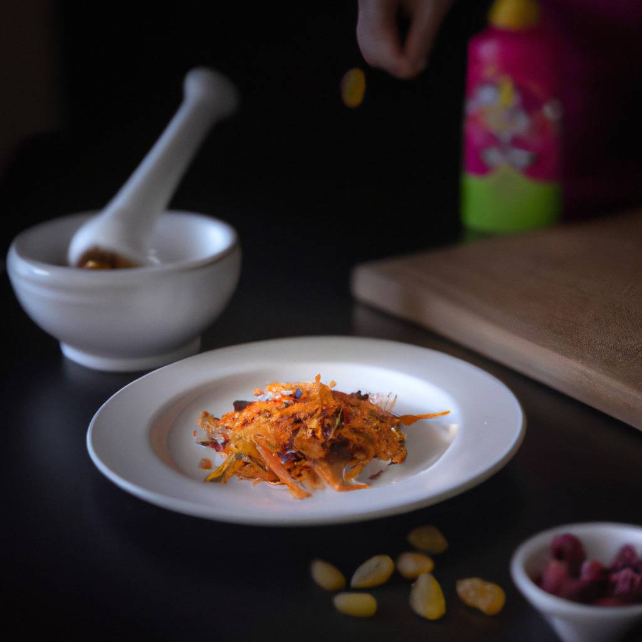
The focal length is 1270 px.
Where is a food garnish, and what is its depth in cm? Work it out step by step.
Location: (305, 436)
Opposite edges: (199, 442), (448, 411)
Apparent size = √((448 − 199)² + (442 − 411)²) = 251 px
Physical size ≈ 11.8 cm
Distance = focal length × physical size ÷ apparent size = 1270 × 11.8 ÷ 251 = 59.7 cm
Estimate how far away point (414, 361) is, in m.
0.681
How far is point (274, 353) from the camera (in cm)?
69.3
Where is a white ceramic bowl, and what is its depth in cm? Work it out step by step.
Location: (128, 296)
Opposite edges: (19, 299), (236, 284)
Apparent size = √((236 − 19)² + (299 − 284)²) = 218 px
Physical size ≈ 11.9 cm
Distance = focal length × physical size ÷ apparent size = 1270 × 11.9 ÷ 218 = 69.3 cm
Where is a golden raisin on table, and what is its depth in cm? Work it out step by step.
Location: (481, 594)
Opposite edges: (456, 584), (503, 605)
Apparent size = √((503 − 456)² + (605 − 584)²) = 51 px
Physical size ≈ 2.1 cm
Distance = focal length × physical size ÷ apparent size = 1270 × 2.1 ÷ 51 = 52.3 cm
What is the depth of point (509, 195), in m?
0.933
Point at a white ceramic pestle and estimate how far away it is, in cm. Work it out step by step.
Location: (154, 177)
Opposite edges: (77, 266), (223, 77)
Apparent size = √((223 − 77)² + (266 − 77)²) = 239 px
Physical size ≈ 14.4 cm
Distance = focal length × physical size ÷ apparent size = 1270 × 14.4 ÷ 239 = 76.5 cm
